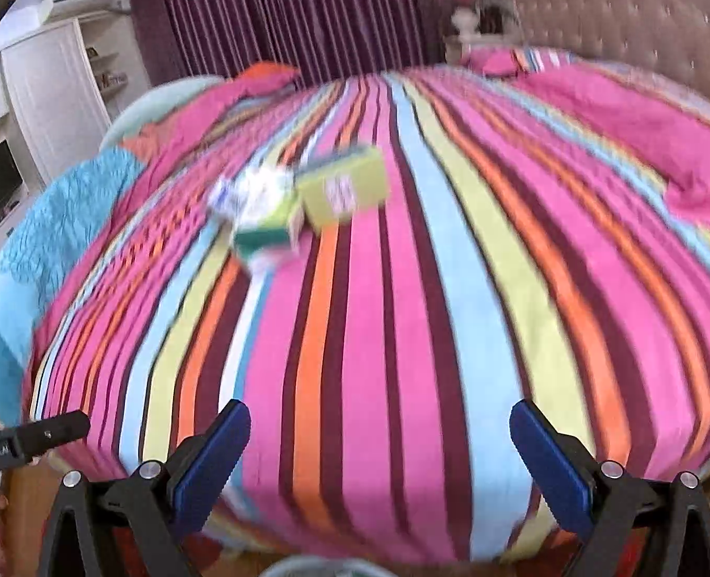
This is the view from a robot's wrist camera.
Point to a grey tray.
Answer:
Grey tray not visible
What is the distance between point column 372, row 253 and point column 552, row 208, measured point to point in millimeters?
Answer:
175mm
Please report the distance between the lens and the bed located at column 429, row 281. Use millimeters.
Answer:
221mm
